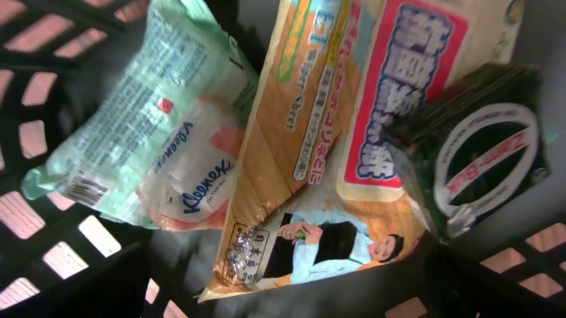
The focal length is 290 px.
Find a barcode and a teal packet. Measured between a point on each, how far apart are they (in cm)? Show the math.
Barcode: pixel (83, 191), depth ~ 12.7 cm
Teal packet: pixel (189, 69), depth ~ 11.8 cm
Offset across the image ~ 7.2 cm
Depth offset = 12.7 - 11.8 = 0.9 cm
Total distance = sqrt(offset across the image**2 + depth offset**2) = sqrt(7.2**2 + 0.9**2) = 7.3 cm
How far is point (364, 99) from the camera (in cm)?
12.3
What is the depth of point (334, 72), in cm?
11.0
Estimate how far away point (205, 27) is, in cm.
12.4
